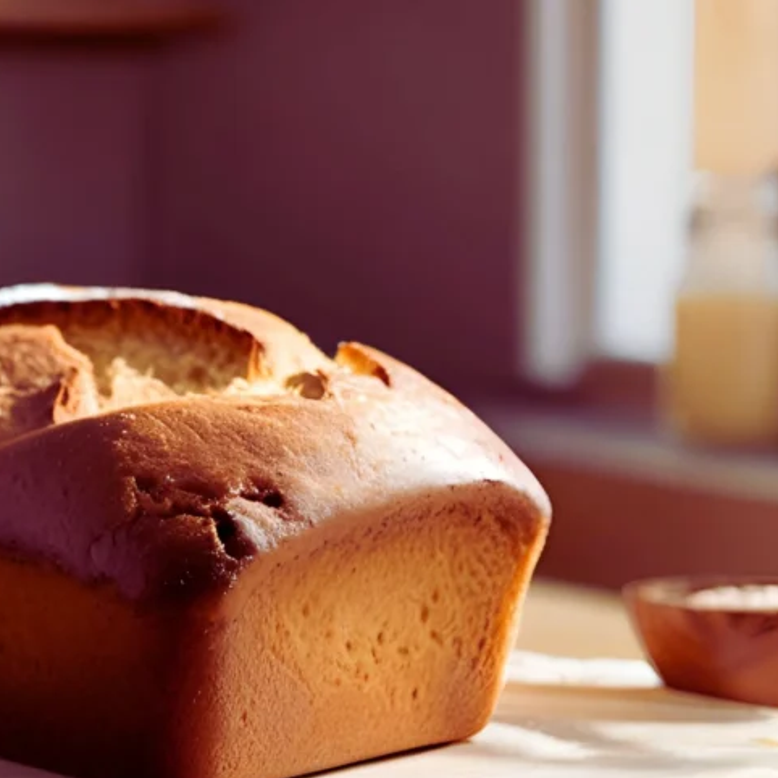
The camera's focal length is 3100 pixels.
Prompt: Estimate the distance between the camera and the blurred jar of liquid at column 740, row 320. Answer in a sentence.
Response: In this image, the depth of the blurred jar of liquid at column 740, row 320 is roughly 1521 mm.

Prompt: Report the depth value at the loaf of bread at column 120, row 538. Answer in a sentence.
Response: The distance from the camera to the loaf of bread at column 120, row 538 comes out to 822 mm.

